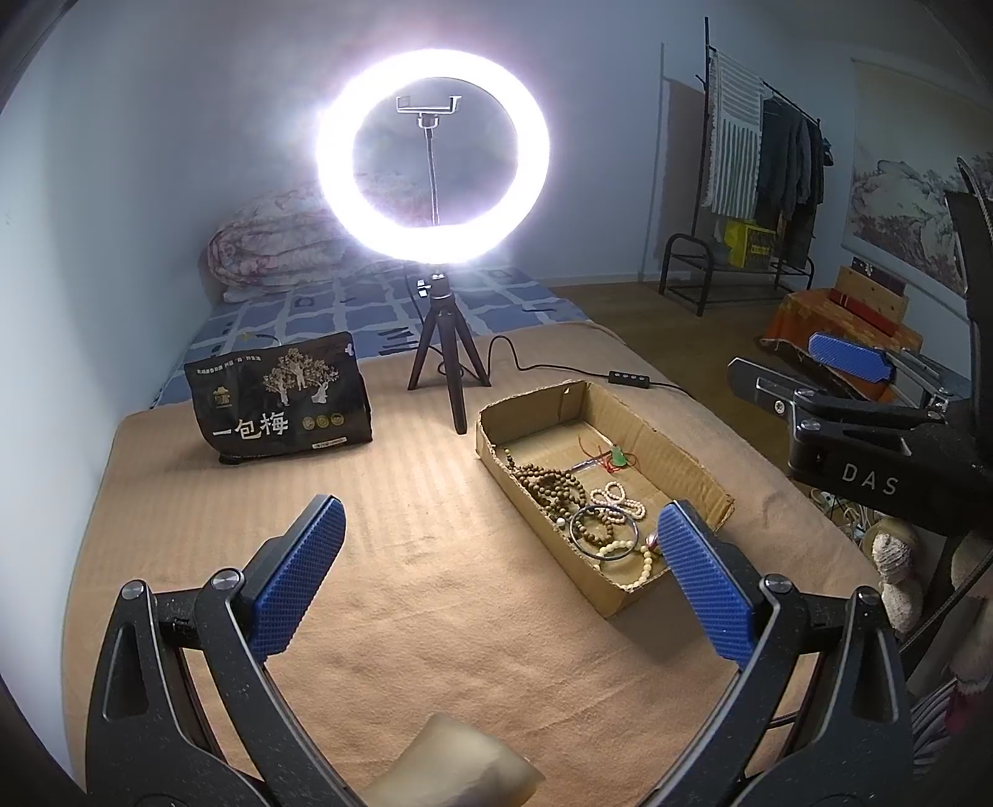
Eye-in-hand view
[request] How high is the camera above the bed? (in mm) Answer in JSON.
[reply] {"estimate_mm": 320}
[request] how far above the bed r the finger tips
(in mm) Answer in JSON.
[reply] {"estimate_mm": 219}
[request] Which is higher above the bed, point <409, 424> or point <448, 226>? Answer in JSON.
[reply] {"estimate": "point <448, 226>"}
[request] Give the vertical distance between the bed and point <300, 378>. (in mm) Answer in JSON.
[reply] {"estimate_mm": 101}
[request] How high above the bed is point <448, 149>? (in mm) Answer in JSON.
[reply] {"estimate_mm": 345}
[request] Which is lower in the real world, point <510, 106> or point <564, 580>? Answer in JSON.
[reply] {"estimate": "point <564, 580>"}
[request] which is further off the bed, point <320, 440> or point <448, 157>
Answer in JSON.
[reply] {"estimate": "point <448, 157>"}
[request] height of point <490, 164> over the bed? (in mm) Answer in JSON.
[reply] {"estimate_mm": 326}
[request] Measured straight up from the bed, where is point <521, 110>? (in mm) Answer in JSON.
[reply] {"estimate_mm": 394}
